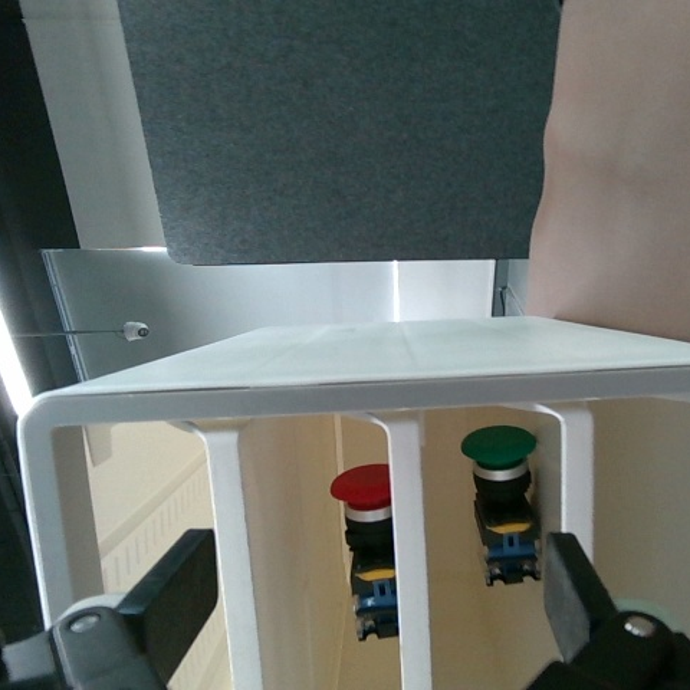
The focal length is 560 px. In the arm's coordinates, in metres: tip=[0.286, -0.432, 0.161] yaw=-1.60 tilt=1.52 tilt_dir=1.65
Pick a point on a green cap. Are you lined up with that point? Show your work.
Green cap: at (495, 446)
Where the gripper would land if it went straight down: right of the picture
Gap right in the picture ≈ -0.121 m
Gap up in the picture ≈ -0.011 m
Picture right, in the arm's axes = (cos(yaw), sin(yaw)) = (cos(-1.60), sin(-1.60)) = (-0.029, -1.000)
Picture up, in the arm's axes = (-sin(yaw), cos(yaw)) = (1.000, -0.029)
Move = gap right * picture right + gap up * picture up = -0.121 * (-0.029, -1.000) + (-0.011) * (1.000, -0.029) = (-0.007, 0.121) m
New position = tip + move = (0.286, -0.432) + (-0.007, 0.121) = (0.279, -0.311) m
Length of the move = sqrt((-0.007)^2 + 0.121^2) = 0.121 m
Lined up (within 0.02 m)? 0.121 >= 0.02, so no
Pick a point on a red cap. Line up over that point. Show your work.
Red cap: at (361, 488)
Where the gripper would land if it went straight down: right of the picture
Gap right in the picture ≈ -0.100 m
Gap up in the picture ≈ -0.022 m
Picture right, in the arm's axes = (cos(yaw), sin(yaw)) = (cos(-1.60), sin(-1.60)) = (-0.029, -1.000)
Picture up, in the arm's axes = (-sin(yaw), cos(yaw)) = (1.000, -0.029)
Move = gap right * picture right + gap up * picture up = -0.100 * (-0.029, -1.000) + (-0.022) * (1.000, -0.029) = (-0.019, 0.101) m
New position = tip + move = (0.286, -0.432) + (-0.019, 0.101) = (0.267, -0.331) m
Length of the move = sqrt((-0.019)^2 + 0.101^2) = 0.103 m
Lined up already (within 0.02 m)? 0.103 >= 0.02, so no
